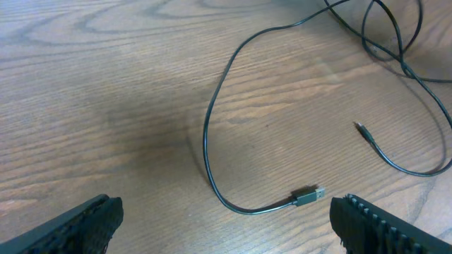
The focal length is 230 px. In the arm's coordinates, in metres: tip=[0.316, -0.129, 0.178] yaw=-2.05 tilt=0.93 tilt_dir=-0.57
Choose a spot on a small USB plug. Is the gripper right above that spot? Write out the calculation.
Small USB plug: at (306, 196)
Going straight down, the gripper lands at: (206, 229)
Offset right in the picture ≈ 0.122 m
Offset up in the picture ≈ 0.040 m
Picture right, in the arm's axes = (cos(yaw), sin(yaw)) = (cos(-2.05), sin(-2.05)) = (-0.461, -0.887)
Picture up, in the arm's axes = (-sin(yaw), cos(yaw)) = (0.887, -0.461)
Move = offset right * picture right + offset up * picture up = 0.122 * (-0.461, -0.887) + 0.040 * (0.887, -0.461) = (-0.021, -0.127) m
Goal = tip + move = (0.316, -0.129) + (-0.021, -0.127) = (0.295, -0.256) m
Length of the move = sqrt((-0.021)^2 + (-0.127)^2) = 0.129 m
Lined up (within 0.02 m)? 0.129 >= 0.02, so no
